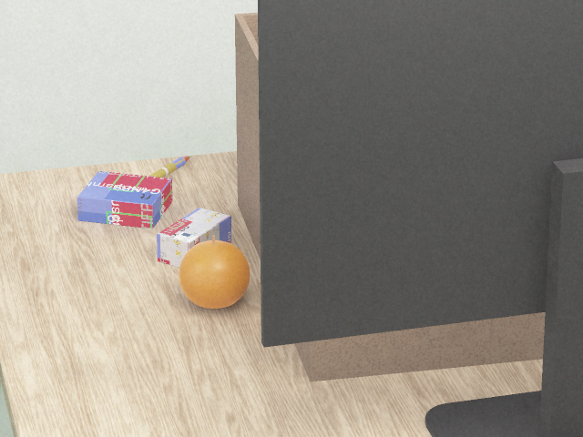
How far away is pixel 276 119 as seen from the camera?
1799 millimetres

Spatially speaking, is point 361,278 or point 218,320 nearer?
point 361,278

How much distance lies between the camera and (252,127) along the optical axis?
2320mm

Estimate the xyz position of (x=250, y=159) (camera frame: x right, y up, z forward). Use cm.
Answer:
(-4.2, 6.1, 235.1)

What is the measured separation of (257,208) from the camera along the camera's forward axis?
2336mm

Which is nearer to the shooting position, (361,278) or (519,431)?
(361,278)

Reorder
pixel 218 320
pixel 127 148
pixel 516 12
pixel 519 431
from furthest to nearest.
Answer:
pixel 127 148, pixel 218 320, pixel 519 431, pixel 516 12

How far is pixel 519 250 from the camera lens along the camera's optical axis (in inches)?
75.04

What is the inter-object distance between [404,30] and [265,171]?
0.518 ft

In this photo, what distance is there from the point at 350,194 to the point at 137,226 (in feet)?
2.009

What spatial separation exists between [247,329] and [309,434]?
0.210m

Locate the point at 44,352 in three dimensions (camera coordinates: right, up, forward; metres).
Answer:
(-0.236, -0.128, 2.167)

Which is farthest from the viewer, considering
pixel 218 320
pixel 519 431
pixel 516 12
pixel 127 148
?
pixel 127 148

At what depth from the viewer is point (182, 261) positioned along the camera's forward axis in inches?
87.95

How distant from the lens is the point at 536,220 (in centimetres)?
189.8

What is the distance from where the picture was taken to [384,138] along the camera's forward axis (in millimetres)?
1830

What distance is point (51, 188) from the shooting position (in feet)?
8.232

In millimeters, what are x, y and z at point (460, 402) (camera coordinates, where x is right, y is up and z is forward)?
(153, -167, 2057)

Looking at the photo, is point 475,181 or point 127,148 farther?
point 127,148

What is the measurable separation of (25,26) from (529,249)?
3.484ft

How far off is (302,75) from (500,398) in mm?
430

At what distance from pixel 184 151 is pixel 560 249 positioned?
1.094 m

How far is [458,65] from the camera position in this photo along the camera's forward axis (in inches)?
71.63
